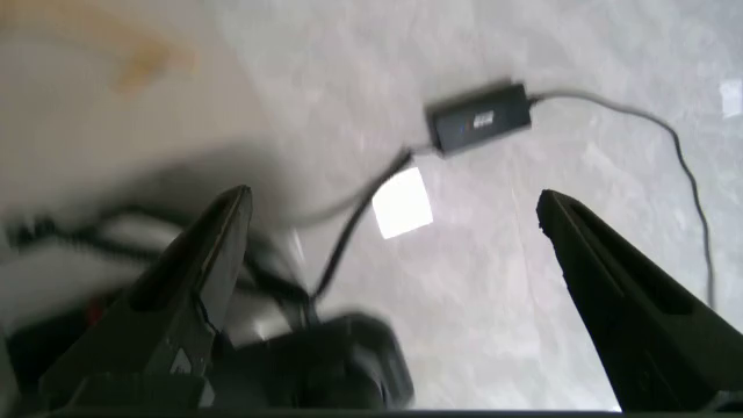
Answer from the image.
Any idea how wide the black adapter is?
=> 3.8 inches
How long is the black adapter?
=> 8.2 inches
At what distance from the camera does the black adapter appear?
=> 30.0 inches
